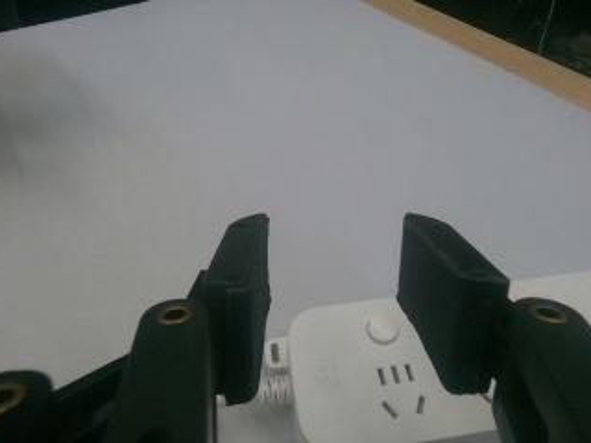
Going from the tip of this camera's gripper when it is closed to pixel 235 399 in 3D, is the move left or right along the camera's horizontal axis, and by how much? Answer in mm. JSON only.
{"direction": "left", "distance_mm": 19}

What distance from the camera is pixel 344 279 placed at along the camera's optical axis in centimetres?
24.8

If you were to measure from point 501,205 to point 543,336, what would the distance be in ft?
0.82

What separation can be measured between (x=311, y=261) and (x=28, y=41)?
1.458ft

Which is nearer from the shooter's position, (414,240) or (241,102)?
(414,240)

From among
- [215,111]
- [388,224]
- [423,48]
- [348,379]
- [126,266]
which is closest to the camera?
[348,379]

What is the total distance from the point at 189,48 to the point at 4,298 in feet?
1.06

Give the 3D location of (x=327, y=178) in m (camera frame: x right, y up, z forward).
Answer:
(0.025, 0.033, 0.307)

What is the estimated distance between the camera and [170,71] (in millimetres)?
415

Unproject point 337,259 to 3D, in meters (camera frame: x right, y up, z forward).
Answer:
(0.026, -0.024, 0.257)

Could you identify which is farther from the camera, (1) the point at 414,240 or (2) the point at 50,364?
(2) the point at 50,364

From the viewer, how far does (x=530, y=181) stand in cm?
30.4

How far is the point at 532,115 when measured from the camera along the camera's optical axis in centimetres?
35.9

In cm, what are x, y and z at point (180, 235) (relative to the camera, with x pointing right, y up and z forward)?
(-7.8, -0.9, 27.0)

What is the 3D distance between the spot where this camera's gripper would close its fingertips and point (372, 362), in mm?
93

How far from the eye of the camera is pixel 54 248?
26.3cm

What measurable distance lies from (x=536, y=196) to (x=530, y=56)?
22.9 centimetres

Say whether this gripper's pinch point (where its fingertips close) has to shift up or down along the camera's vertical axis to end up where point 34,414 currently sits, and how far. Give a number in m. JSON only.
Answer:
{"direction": "down", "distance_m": 0.019}

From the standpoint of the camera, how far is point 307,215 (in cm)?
28.3

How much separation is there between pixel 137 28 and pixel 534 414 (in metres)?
0.54

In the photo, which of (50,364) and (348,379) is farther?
(50,364)

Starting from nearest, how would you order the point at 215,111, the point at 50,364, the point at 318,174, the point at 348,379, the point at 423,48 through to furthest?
the point at 348,379 < the point at 50,364 < the point at 318,174 < the point at 215,111 < the point at 423,48

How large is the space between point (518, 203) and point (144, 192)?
272 mm

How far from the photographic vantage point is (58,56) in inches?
17.13

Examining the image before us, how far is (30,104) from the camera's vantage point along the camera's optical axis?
0.37 metres

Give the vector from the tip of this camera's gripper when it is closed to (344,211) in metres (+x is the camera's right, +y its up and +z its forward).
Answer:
(0.027, 0.014, 0.172)

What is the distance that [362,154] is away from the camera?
0.33m
